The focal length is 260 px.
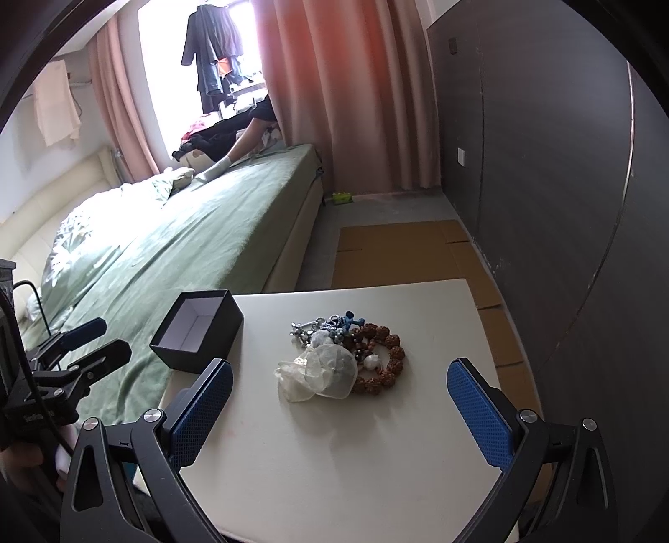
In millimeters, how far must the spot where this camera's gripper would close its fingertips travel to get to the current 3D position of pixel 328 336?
155

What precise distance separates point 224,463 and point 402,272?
96.3 cm

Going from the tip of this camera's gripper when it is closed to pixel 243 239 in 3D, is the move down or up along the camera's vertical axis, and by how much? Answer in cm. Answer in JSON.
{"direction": "up", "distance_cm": 15.7}

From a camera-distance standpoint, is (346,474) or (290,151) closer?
(346,474)

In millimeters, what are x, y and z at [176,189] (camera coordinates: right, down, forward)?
(-1068, -646, 1368)

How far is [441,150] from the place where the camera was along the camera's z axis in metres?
1.363

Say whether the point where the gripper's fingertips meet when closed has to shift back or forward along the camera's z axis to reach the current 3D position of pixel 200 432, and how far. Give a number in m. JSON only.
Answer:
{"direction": "back", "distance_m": 0.059}

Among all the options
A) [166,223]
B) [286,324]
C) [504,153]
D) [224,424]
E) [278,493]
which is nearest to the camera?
[278,493]

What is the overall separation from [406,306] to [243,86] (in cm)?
190.7

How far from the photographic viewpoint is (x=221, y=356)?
31.6 cm

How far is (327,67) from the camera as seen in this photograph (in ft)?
3.531

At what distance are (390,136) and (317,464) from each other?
5.263 ft

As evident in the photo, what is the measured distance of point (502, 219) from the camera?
790 millimetres

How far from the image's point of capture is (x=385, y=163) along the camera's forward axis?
145.6cm

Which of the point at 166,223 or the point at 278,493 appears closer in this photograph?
the point at 278,493

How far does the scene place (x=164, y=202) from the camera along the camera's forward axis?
1222 mm

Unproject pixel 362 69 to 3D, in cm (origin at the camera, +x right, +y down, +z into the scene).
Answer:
(13.8, -122.7, 105.8)

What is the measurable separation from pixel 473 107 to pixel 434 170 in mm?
683

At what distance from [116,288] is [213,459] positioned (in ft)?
2.190

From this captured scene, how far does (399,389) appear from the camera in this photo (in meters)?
0.257

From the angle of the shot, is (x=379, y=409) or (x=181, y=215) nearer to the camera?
(x=379, y=409)

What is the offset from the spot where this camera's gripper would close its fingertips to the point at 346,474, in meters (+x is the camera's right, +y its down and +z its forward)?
(0.007, 0.140, 0.067)

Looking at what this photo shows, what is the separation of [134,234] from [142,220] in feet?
0.499

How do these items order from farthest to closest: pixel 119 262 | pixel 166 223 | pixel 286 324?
pixel 166 223 → pixel 119 262 → pixel 286 324

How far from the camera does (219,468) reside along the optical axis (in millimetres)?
208

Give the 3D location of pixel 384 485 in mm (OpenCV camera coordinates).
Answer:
(42, 181, 181)

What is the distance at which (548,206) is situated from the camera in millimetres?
488
